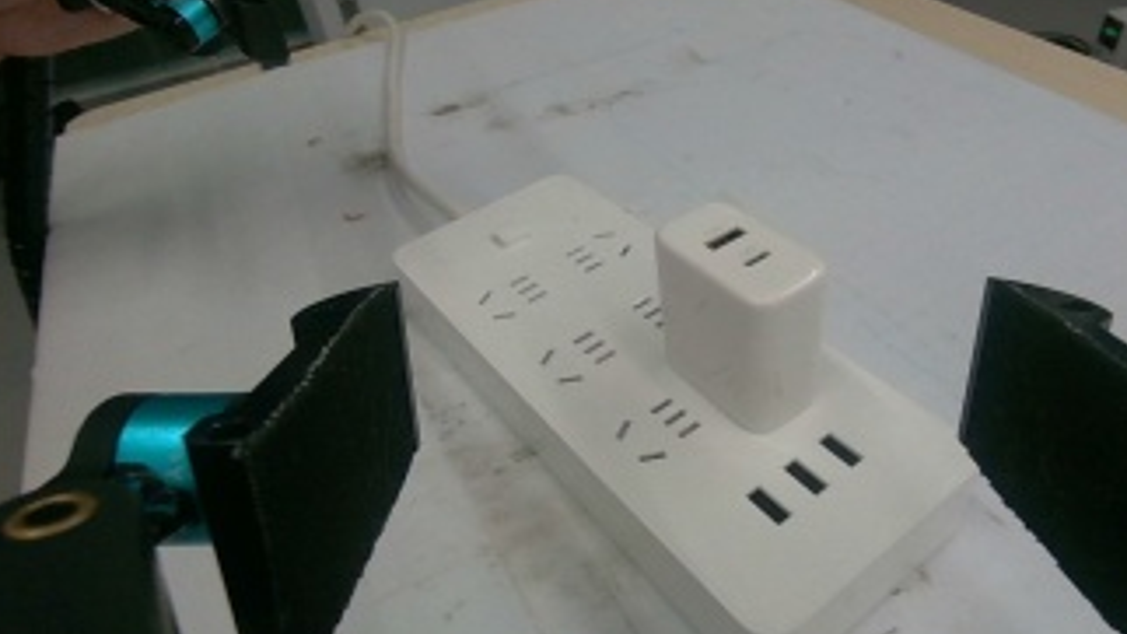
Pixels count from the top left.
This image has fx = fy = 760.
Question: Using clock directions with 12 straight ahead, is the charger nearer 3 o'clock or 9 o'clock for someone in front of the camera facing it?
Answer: 9 o'clock

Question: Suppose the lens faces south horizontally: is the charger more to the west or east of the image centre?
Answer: west

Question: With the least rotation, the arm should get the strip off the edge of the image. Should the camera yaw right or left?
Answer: left

